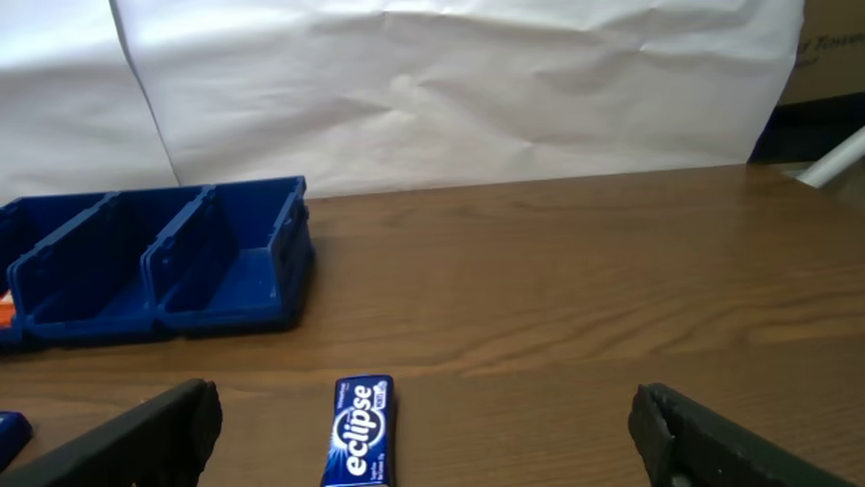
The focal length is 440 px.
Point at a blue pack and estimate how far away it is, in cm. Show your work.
Position in the image: (361, 430)
Endpoints: (331, 430), (393, 430)
Apparent size = 393 − 331 = 62 px
True size ≈ 3.6 cm
Distance = focal length × true size ÷ apparent size = 440 × 3.6 ÷ 62 = 25.5 cm
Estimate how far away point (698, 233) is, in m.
0.486
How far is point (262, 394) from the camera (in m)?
0.318
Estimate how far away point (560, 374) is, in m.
0.320
